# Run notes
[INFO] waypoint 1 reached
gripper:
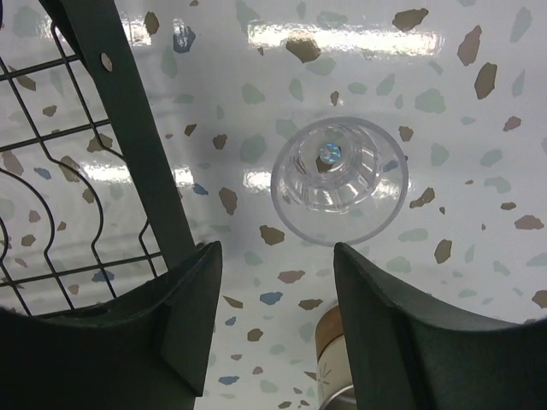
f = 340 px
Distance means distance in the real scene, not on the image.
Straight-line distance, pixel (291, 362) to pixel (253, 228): 0.136 m.
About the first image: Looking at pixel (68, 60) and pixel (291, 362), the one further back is pixel (291, 362).
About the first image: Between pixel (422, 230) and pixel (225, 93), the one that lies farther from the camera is pixel (422, 230).
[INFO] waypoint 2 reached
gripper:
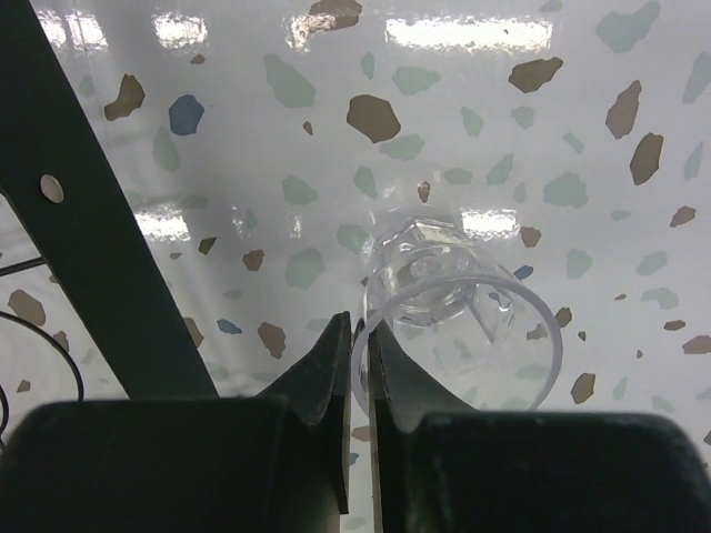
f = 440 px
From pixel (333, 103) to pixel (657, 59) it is 0.121 m.
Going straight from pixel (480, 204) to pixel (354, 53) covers 0.077 m.
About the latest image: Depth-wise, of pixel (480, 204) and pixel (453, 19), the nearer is pixel (453, 19).
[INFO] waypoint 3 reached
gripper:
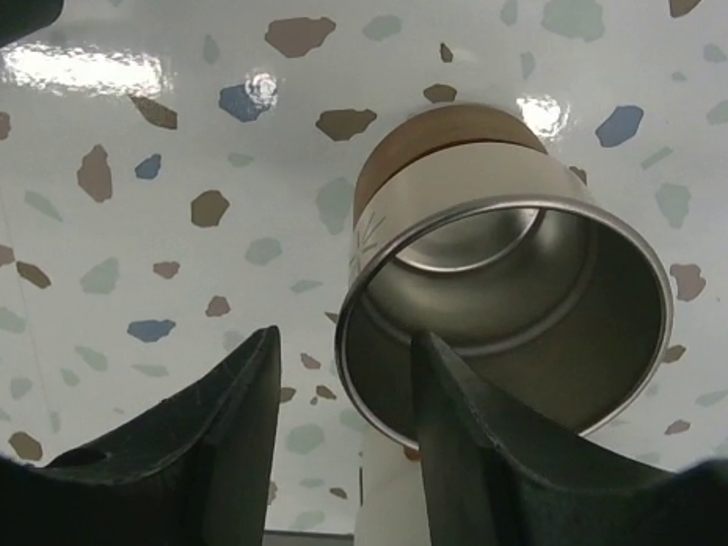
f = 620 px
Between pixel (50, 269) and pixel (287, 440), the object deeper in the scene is pixel (287, 440).
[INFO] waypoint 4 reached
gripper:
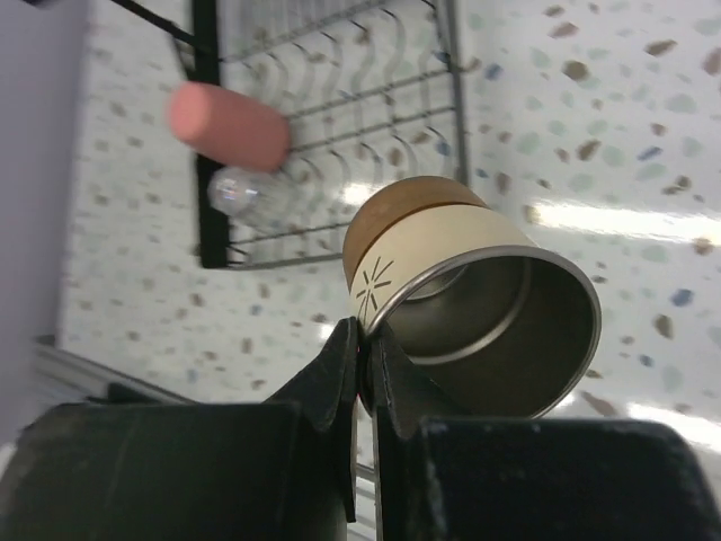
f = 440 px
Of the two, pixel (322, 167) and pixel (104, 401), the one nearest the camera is pixel (322, 167).
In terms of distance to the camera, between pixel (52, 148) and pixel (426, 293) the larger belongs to pixel (52, 148).
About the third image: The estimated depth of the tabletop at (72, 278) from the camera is 0.230 m.
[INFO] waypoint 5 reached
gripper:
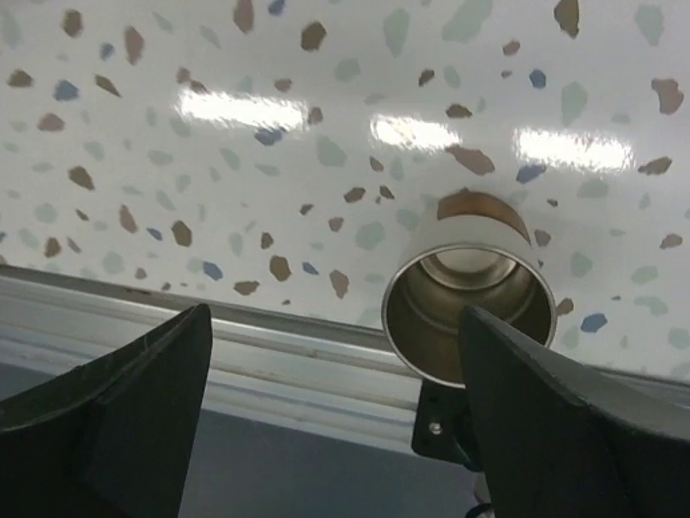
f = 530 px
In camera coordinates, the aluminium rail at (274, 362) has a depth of 0.382 m.
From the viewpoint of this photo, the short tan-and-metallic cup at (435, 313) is 0.297 m away.
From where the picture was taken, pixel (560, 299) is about 0.316 m away.
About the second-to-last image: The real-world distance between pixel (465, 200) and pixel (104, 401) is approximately 0.671 m.
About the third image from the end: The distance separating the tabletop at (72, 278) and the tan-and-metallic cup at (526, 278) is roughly 0.166 m.
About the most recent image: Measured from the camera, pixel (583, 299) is 0.313 m away.
